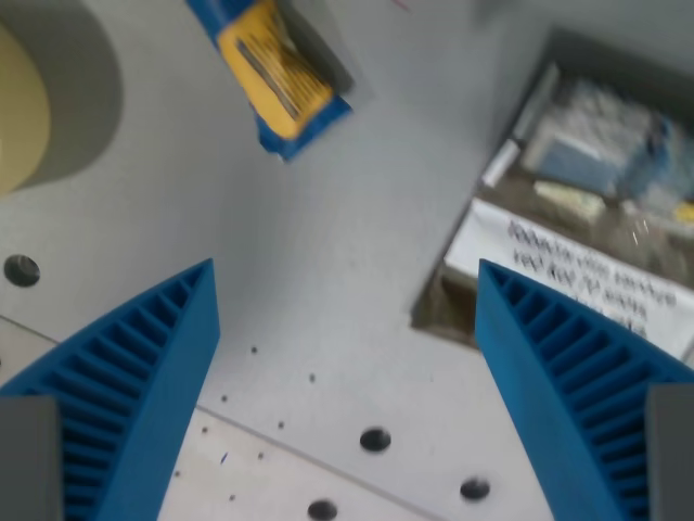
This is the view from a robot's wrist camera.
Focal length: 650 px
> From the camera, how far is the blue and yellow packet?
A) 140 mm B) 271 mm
B
